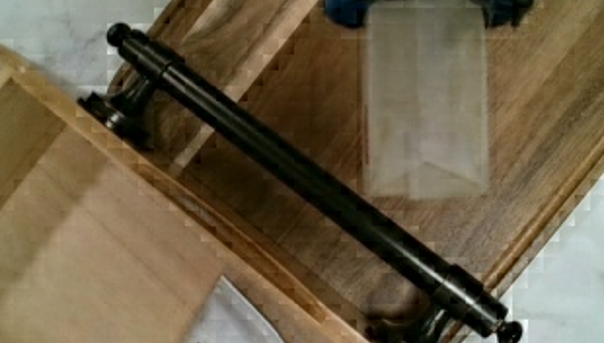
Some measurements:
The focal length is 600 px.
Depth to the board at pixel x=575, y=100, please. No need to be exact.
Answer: 40 cm
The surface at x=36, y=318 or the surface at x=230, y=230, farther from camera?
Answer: the surface at x=36, y=318
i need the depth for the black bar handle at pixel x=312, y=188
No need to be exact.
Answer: 35 cm
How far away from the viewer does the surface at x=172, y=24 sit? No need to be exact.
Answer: 45 cm
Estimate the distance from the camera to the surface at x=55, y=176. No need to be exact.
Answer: 44 cm
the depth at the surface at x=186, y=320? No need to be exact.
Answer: 41 cm
